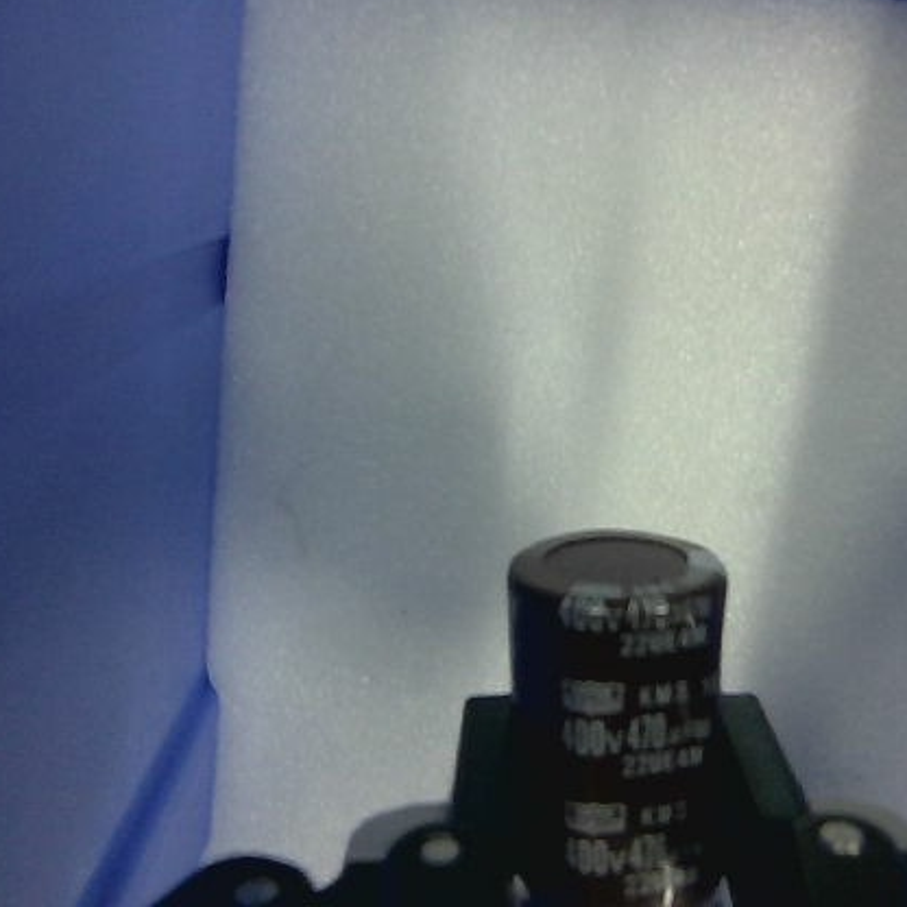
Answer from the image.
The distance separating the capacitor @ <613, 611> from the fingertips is 40 millimeters.
